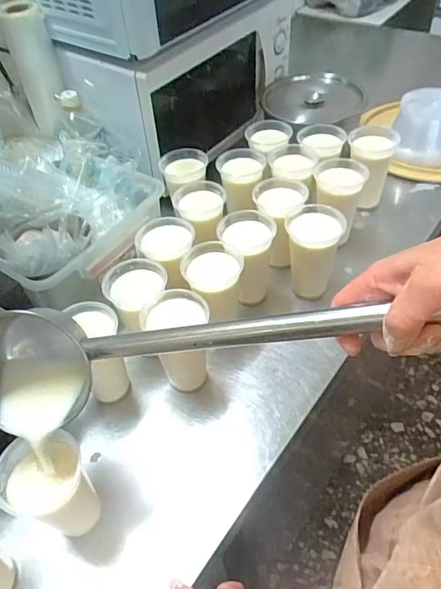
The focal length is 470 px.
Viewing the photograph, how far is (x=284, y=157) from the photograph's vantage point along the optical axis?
2.765ft

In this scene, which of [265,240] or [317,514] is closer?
[265,240]

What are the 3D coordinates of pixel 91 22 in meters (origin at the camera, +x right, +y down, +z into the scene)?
(-0.210, -0.442, 0.763)

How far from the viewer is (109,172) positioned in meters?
0.80

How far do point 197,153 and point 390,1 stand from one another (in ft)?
4.43

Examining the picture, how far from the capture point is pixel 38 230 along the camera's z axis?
2.624 feet

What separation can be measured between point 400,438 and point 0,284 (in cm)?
127.1

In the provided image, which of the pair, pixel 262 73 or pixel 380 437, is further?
pixel 380 437

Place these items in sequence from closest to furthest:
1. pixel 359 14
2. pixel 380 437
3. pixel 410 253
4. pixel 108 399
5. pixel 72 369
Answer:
1. pixel 410 253
2. pixel 72 369
3. pixel 108 399
4. pixel 380 437
5. pixel 359 14

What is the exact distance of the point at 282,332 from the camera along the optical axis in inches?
14.22

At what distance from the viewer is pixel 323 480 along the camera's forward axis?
1372 millimetres

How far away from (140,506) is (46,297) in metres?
0.31

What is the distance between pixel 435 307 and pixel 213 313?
50.1cm

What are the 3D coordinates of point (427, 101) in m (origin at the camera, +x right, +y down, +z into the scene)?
(0.440, -0.410, 1.008)

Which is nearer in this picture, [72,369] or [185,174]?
[72,369]

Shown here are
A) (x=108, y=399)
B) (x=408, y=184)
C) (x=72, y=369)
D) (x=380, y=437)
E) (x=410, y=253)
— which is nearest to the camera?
(x=410, y=253)

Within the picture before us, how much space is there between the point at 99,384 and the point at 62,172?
0.41 meters

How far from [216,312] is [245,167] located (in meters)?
0.26

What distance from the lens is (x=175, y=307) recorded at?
615mm

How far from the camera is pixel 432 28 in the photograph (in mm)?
1696

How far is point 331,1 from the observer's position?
1.69 m

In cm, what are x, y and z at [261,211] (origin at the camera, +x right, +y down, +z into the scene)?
(6.4, -12.8, 72.8)

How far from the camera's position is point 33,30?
2.660 feet
